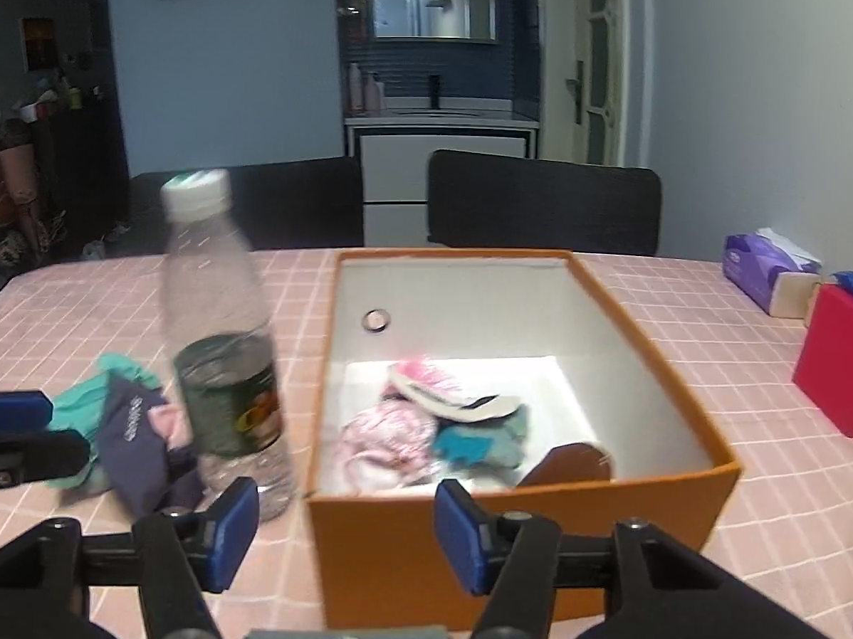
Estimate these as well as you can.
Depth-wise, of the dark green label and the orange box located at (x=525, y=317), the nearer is the dark green label.
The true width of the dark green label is 56 mm.
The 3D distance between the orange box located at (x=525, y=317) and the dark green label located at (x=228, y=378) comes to 318 mm.
